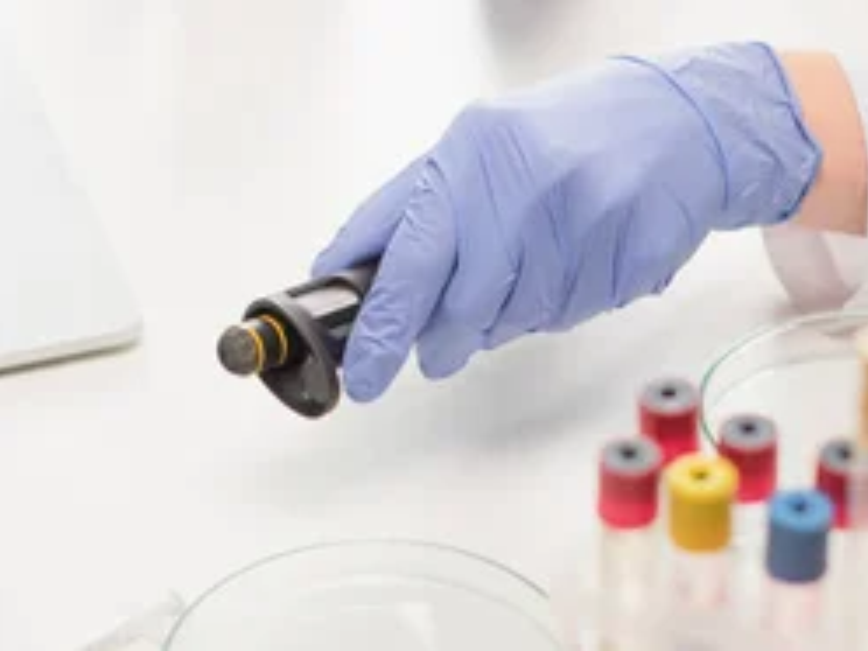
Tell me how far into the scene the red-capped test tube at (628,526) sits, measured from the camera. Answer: 85.0 centimetres
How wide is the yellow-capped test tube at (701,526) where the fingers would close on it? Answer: 1.6 centimetres
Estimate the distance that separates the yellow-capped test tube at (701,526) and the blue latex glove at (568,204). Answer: 21.0 centimetres
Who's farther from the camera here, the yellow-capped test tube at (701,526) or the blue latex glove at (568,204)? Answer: The blue latex glove
